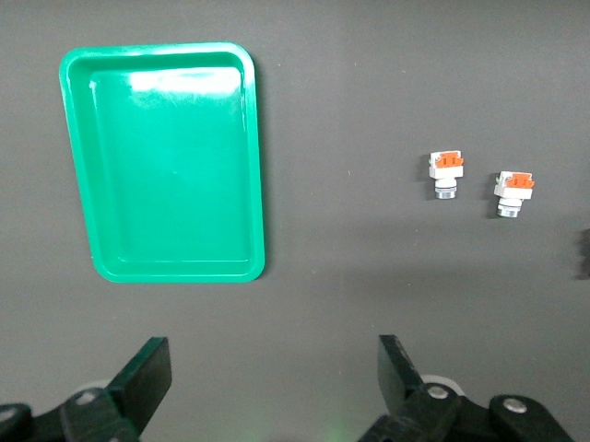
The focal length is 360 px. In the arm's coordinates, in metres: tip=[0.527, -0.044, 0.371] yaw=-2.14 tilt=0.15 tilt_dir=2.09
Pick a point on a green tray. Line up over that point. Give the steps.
Green tray: at (166, 161)
Going straight down, the gripper lands at: (307, 212)
Gap right in the picture ≈ -0.207 m
Gap up in the picture ≈ 0.078 m
Picture right, in the arm's axes = (cos(yaw), sin(yaw)) = (cos(-2.14), sin(-2.14)) = (-0.539, -0.842)
Picture up, in the arm's axes = (-sin(yaw), cos(yaw)) = (0.842, -0.539)
Move = gap right · picture right + gap up · picture up = -0.207 · (-0.539, -0.842) + 0.078 · (0.842, -0.539) = (0.177, 0.132) m
Goal = tip + move = (0.527, -0.044) + (0.177, 0.132) = (0.704, 0.088) m
Length of the move = √(0.177² + 0.132²) = 0.221 m
Lined up already (within 0.02 m)? 0.221 ≥ 0.02, so no
